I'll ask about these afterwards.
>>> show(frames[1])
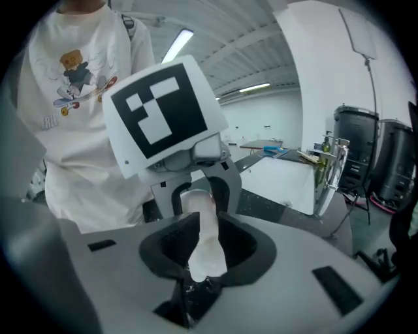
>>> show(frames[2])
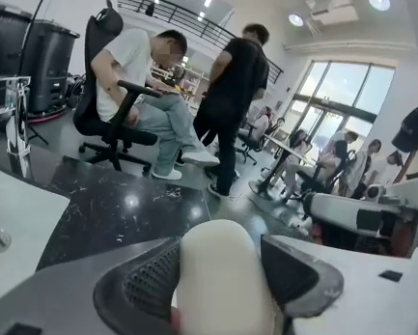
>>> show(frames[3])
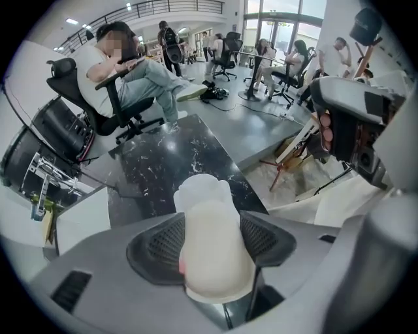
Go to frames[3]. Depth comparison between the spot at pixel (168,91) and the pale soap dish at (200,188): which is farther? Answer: spot at pixel (168,91)
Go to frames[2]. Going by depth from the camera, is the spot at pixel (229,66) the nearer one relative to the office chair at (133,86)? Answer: No.
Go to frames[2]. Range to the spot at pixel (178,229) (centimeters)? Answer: 27.3
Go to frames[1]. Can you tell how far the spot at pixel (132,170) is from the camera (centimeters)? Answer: 7.8
